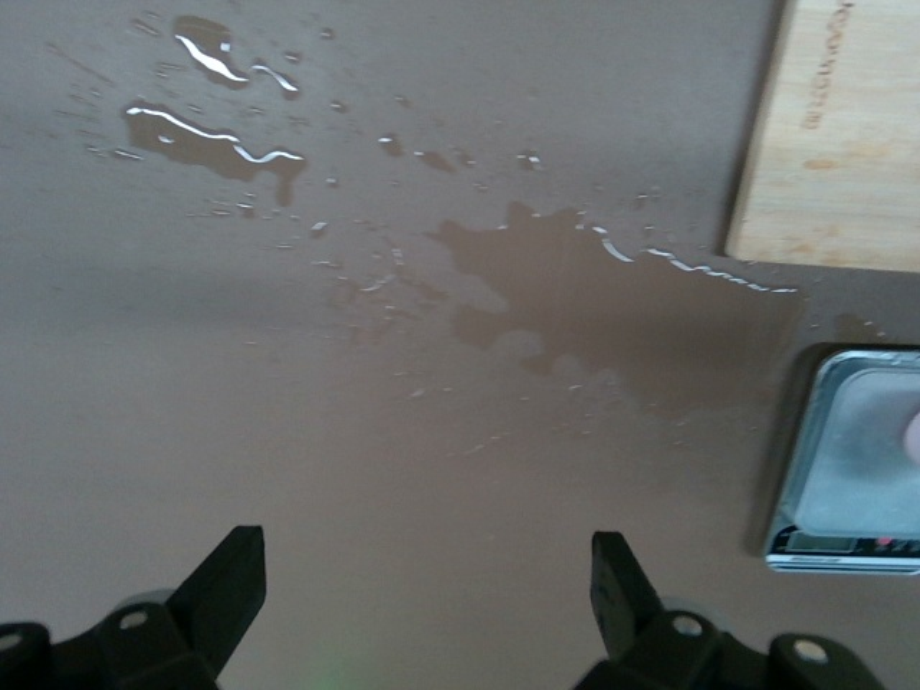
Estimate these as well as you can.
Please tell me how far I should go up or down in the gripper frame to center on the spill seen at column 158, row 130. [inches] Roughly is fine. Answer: For the arm to point straight at the spill seen at column 158, row 130, its up/down shift in the gripper's frame is 7 inches up.
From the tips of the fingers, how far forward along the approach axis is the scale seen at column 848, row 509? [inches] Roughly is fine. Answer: That'd be 10 inches.
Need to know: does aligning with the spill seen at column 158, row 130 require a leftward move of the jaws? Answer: Yes.
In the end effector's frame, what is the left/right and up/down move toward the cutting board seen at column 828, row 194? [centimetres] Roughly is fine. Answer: In gripper coordinates, pointing the fingers straight at the cutting board seen at column 828, row 194 calls for a shift of 25 centimetres to the right and 15 centimetres up.
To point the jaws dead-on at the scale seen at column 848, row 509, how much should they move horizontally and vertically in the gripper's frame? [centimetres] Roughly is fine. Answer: The in-plane displacement from the gripper axis to the scale seen at column 848, row 509 amounts to 31 centimetres to the right and 8 centimetres down.
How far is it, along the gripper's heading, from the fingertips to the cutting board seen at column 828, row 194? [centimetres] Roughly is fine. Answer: Roughly 21 centimetres.
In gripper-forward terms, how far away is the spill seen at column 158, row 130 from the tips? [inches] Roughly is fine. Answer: Approx. 8 inches.
